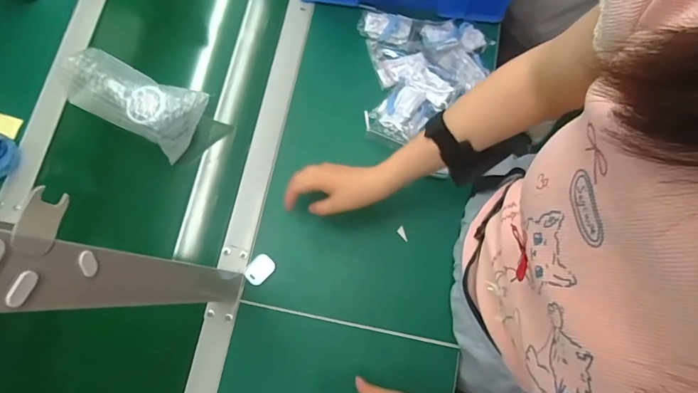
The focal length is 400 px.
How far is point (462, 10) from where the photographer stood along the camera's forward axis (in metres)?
0.612

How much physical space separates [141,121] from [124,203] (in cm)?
29.5

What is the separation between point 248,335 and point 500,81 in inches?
17.11

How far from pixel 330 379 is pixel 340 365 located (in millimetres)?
22

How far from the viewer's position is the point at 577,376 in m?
0.204

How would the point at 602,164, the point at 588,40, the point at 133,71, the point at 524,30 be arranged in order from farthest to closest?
1. the point at 524,30
2. the point at 133,71
3. the point at 588,40
4. the point at 602,164

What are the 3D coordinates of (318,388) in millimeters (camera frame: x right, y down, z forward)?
(-41, 252, 522)

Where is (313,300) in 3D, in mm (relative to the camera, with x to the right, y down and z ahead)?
(-47, 139, 535)

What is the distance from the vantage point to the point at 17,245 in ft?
0.631

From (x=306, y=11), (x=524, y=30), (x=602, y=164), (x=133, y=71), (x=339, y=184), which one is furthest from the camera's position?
(x=524, y=30)

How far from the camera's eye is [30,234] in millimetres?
198

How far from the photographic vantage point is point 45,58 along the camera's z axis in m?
0.797

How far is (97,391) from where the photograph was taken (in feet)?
2.499

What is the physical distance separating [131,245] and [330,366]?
0.516 metres

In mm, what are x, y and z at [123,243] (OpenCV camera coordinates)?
(-446, 92, 786)

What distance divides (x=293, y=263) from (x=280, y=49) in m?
0.357

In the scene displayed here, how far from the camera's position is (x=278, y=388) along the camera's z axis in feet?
1.717

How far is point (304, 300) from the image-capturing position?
1.758 ft

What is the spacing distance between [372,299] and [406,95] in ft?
0.951

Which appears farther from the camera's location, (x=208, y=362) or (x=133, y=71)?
(x=133, y=71)

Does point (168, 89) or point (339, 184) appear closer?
point (339, 184)

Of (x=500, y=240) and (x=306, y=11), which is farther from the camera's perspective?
(x=306, y=11)

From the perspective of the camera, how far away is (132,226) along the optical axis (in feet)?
2.606
